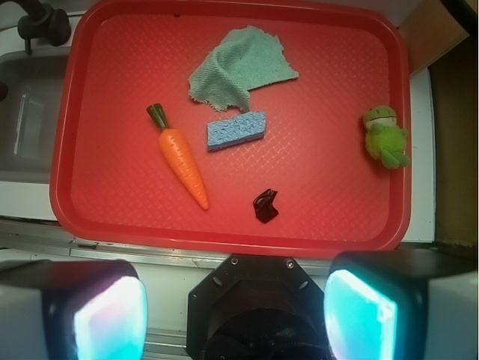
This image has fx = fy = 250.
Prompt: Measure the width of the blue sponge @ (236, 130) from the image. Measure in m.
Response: 0.03 m, roughly.

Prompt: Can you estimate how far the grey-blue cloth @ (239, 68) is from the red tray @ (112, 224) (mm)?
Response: I get 237 mm.

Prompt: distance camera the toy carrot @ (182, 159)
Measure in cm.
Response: 27 cm or so.

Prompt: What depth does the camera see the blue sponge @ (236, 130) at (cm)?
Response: 27 cm, roughly.

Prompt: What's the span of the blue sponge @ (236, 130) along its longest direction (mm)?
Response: It's about 66 mm long.

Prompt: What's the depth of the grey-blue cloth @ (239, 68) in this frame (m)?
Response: It's 0.29 m away.

